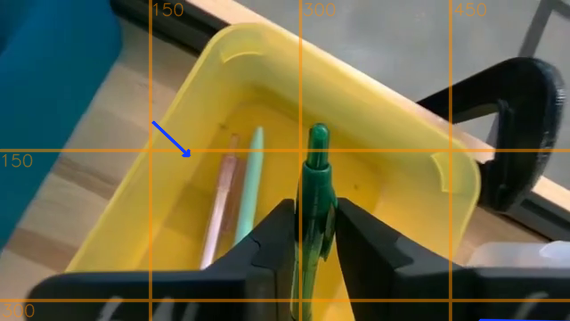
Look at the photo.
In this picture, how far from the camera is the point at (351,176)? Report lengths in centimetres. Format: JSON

{"estimate_cm": 18.3}

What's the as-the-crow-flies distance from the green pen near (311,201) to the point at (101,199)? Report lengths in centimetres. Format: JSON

{"estimate_cm": 12.9}

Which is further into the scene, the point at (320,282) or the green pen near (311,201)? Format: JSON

{"estimate": "point at (320,282)"}

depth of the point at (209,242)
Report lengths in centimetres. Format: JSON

{"estimate_cm": 16.2}

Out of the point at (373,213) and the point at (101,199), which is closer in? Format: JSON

{"estimate": "point at (101,199)"}

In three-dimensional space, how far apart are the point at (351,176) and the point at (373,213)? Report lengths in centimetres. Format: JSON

{"estimate_cm": 2.7}

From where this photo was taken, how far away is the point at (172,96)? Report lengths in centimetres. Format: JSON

{"estimate_cm": 17.0}

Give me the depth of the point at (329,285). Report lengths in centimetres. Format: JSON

{"estimate_cm": 17.6}

